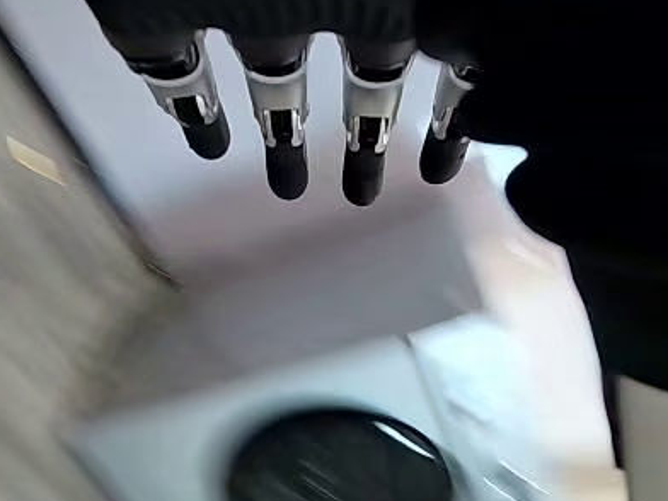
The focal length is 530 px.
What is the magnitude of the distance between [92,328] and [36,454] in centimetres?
25.1

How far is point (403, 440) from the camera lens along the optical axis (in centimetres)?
90.3

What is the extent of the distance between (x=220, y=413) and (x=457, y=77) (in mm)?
862

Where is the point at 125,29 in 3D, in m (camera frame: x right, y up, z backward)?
(-0.038, 0.040, -0.102)

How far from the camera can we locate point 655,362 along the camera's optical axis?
198mm

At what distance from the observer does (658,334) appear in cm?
13.9

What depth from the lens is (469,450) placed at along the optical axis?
908 millimetres

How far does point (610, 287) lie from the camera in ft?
0.42

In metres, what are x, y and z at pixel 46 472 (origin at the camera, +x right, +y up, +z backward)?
(-0.501, -0.389, -0.920)

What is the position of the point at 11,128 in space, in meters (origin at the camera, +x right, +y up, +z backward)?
(-0.619, 0.232, -1.055)

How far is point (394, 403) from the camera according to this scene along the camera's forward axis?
0.88 m

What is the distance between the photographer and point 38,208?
41.47 inches

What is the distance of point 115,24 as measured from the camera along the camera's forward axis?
10.2cm

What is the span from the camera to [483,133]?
87 mm

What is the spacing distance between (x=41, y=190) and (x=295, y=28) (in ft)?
3.73
